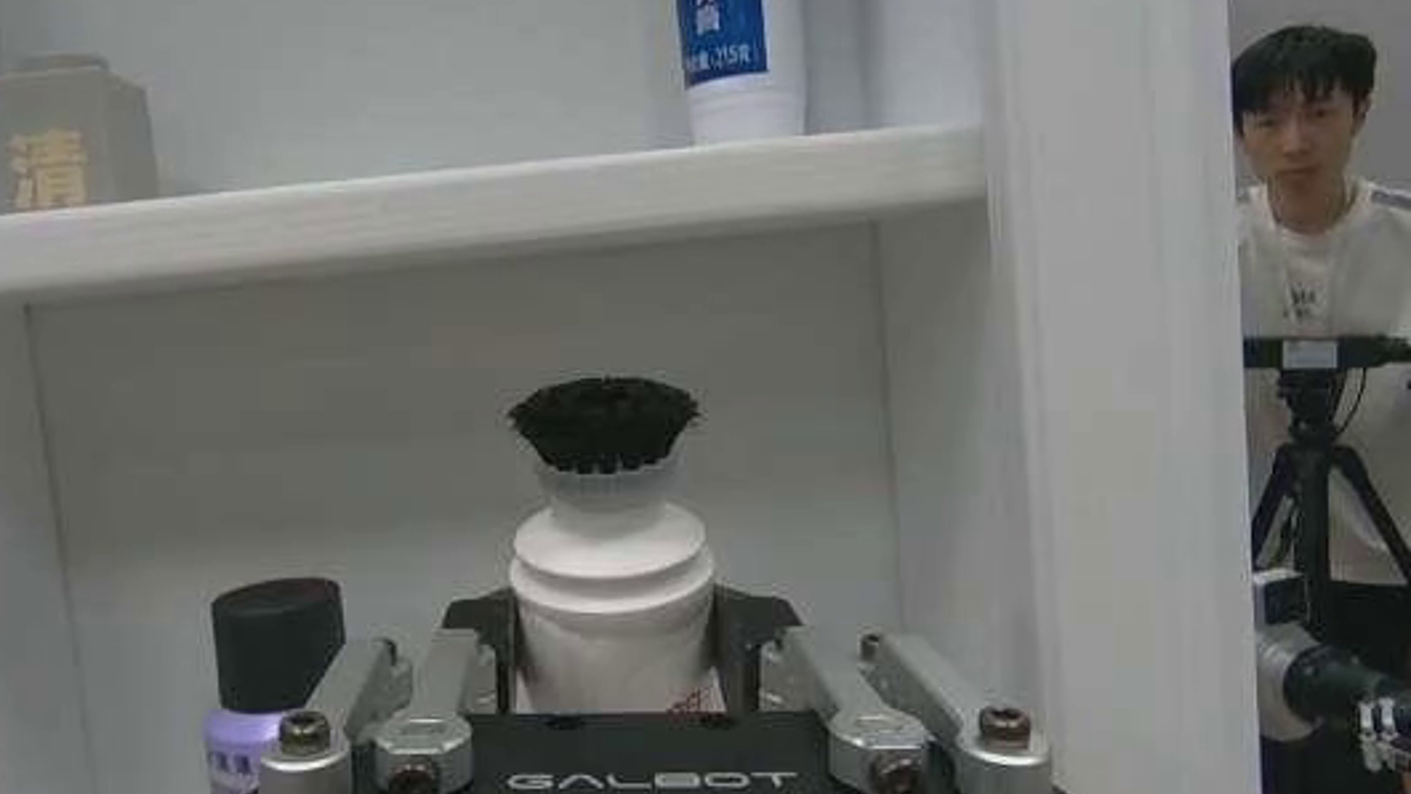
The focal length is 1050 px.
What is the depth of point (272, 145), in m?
0.310
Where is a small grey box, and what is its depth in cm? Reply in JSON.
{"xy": [65, 126], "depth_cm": 26.0}
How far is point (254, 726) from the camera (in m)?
0.255
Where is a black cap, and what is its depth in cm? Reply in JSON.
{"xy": [278, 627], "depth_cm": 25.6}
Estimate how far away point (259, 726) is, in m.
0.255
